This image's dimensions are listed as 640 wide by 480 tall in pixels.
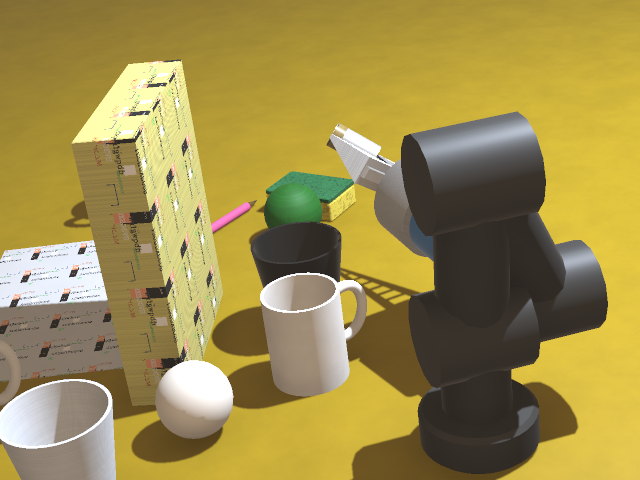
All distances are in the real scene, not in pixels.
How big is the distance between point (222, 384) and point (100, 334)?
0.248 meters

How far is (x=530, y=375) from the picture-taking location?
993mm

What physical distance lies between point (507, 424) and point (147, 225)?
1.102ft

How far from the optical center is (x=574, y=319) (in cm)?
88.2

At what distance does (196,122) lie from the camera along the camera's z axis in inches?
66.27

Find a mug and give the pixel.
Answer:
[309, 333]

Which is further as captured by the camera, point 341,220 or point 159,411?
point 341,220

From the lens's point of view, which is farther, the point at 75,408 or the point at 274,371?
the point at 274,371

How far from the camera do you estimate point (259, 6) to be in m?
2.250

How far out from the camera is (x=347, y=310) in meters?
1.132

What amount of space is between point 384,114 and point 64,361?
0.687m

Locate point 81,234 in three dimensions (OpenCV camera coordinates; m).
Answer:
(-0.292, -0.007, 1.373)

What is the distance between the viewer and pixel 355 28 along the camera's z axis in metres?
2.030

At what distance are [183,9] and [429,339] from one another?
5.230 feet

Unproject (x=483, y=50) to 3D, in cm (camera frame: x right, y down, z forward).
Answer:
(26.7, -31.0, 182.9)

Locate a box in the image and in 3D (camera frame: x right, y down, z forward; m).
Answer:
(150, 222), at (-0.142, -0.015, 0.935)

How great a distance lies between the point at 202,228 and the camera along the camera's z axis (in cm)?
111.9

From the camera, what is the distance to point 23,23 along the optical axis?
2354 mm

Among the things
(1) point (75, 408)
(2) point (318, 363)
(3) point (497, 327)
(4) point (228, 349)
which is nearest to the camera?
(3) point (497, 327)
